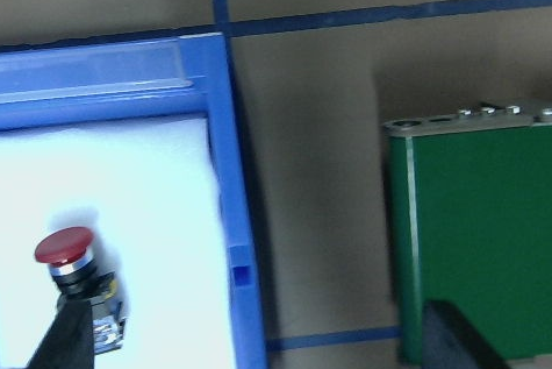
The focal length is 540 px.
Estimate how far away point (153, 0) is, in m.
0.361
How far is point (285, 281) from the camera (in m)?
0.400
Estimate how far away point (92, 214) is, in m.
0.355
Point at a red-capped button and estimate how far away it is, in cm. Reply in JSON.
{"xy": [66, 246], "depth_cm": 32.8}
